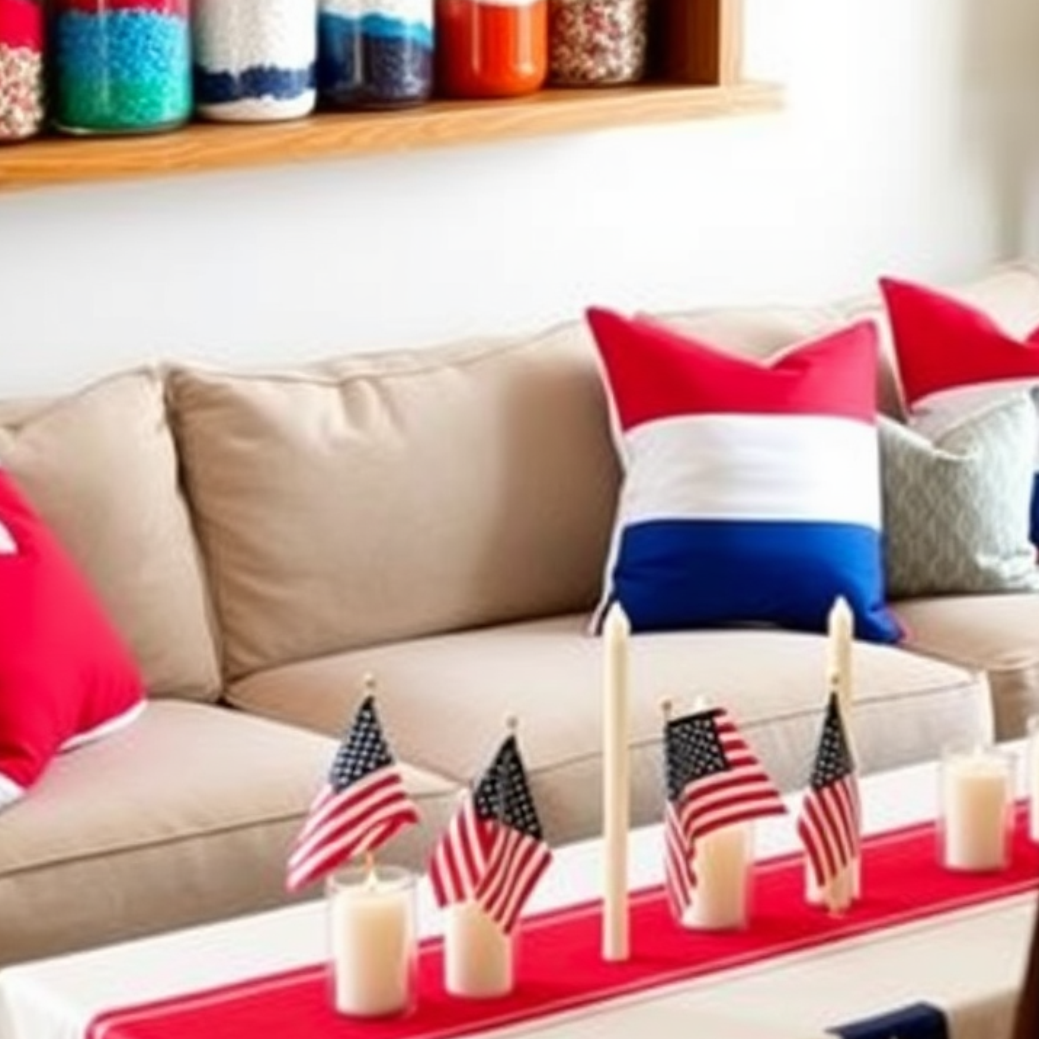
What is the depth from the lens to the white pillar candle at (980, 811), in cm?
295.1
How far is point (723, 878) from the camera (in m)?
2.799
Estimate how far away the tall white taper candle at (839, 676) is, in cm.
291.6
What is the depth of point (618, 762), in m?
2.734
